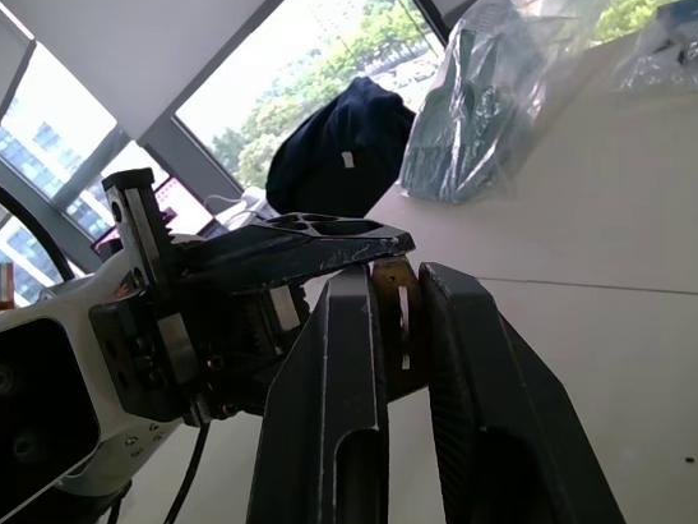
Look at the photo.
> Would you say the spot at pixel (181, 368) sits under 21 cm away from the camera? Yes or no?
yes
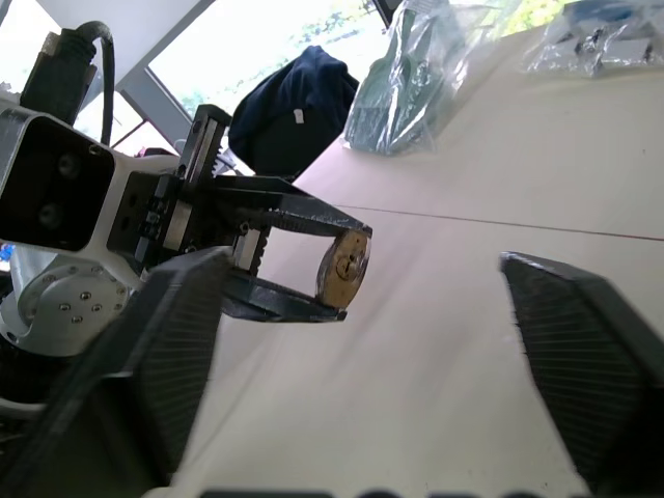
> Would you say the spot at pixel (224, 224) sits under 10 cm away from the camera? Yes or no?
no
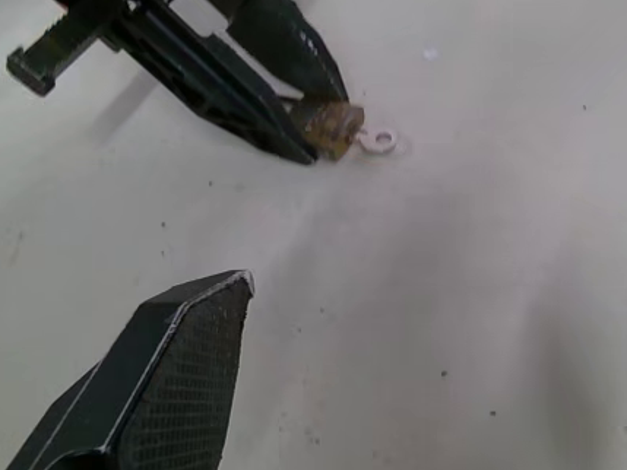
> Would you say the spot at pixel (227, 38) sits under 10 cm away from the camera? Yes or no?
no
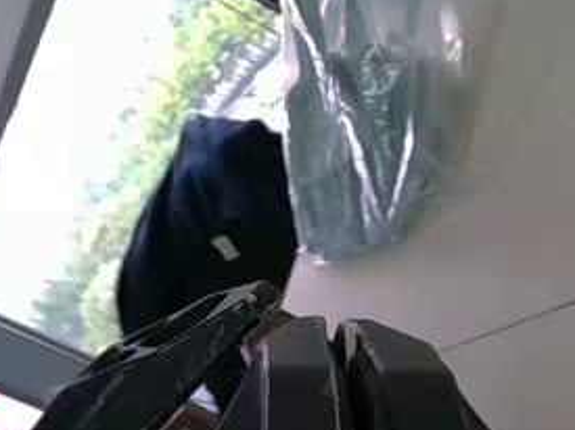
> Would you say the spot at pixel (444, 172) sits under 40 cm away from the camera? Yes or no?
no
